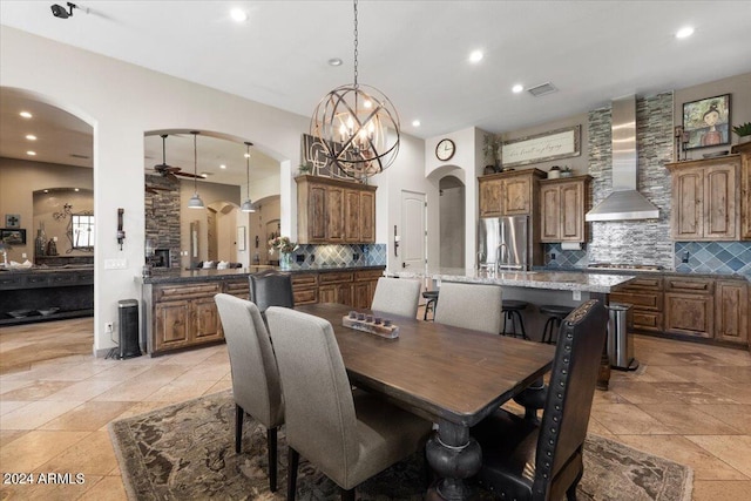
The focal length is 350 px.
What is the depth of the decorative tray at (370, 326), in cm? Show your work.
Endpoints: (343, 316), (399, 332)
True size ≈ 36.6 cm
Apparent size = sqrt((399 - 343)^2 + (332 - 316)^2) = 58 px
Depth = focal length * true size / apparent size = 350 * 36.6 / 58 = 220.9 cm
